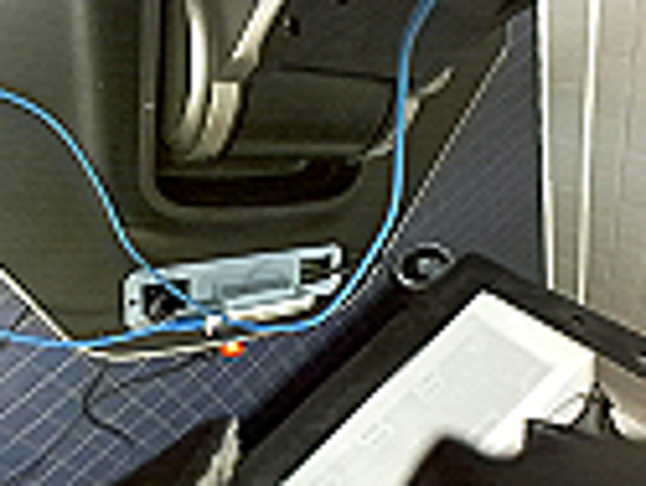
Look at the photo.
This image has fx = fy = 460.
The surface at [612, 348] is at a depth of 75.3cm.
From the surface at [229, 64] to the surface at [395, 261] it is 86.9cm.
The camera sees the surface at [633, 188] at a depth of 117.2cm.
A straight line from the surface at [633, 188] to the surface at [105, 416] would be 126.8cm long.
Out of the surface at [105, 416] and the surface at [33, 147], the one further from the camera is the surface at [105, 416].
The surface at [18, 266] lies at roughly 29.6cm from the camera.
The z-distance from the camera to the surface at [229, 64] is 25.0cm.
